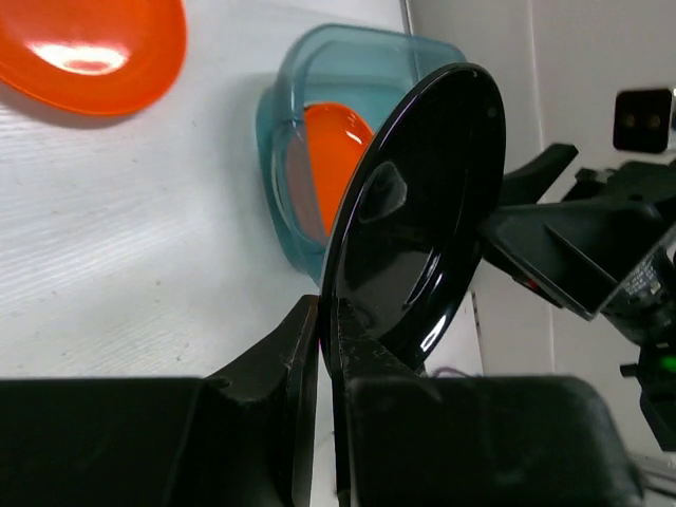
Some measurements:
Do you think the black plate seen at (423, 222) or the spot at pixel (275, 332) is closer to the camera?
Closer: the spot at pixel (275, 332)

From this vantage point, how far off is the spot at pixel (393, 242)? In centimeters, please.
Close to 20.2 centimeters.

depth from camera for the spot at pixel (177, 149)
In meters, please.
0.321 meters from the camera.

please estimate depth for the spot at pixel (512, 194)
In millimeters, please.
Maybe 276 millimeters.

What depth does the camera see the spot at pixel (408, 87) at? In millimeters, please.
Its depth is about 559 millimeters.

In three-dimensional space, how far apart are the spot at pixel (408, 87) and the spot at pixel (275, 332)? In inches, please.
About 20.9 inches apart.

